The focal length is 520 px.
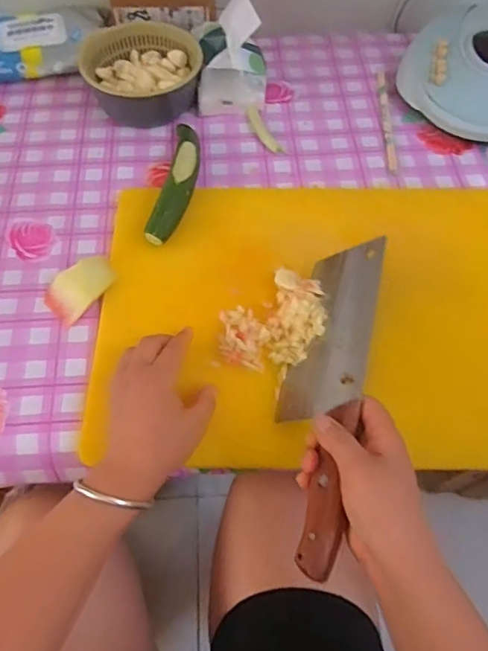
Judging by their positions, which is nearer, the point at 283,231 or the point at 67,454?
the point at 67,454

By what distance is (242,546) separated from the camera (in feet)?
1.816

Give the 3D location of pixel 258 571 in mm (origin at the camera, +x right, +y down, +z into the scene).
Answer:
(14, 248, 533)

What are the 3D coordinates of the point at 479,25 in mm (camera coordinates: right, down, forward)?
(328, -418, 705)

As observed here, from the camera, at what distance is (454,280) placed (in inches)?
22.16

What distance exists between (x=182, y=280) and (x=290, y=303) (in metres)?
0.122

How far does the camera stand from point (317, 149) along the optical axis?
68.0cm

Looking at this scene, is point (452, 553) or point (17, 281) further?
point (452, 553)

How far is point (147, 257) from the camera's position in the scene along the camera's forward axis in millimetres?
575

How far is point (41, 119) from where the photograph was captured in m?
0.704

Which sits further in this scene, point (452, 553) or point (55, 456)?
point (452, 553)

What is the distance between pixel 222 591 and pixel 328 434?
0.266m

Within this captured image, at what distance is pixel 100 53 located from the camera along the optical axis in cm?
69.7

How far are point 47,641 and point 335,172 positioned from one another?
0.571 m

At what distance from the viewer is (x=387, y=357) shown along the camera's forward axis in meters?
0.540

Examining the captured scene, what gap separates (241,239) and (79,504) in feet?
1.075

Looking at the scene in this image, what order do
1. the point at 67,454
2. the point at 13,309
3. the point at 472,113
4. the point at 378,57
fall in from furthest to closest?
the point at 378,57 → the point at 472,113 → the point at 13,309 → the point at 67,454

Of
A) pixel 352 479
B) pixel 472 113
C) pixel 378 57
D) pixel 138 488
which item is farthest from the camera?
pixel 378 57

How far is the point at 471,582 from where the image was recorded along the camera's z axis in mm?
934

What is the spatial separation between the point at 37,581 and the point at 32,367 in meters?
0.230

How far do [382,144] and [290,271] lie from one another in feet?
0.867

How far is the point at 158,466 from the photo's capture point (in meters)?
0.424

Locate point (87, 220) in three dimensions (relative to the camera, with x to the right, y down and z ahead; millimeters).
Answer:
(-188, -126, 615)
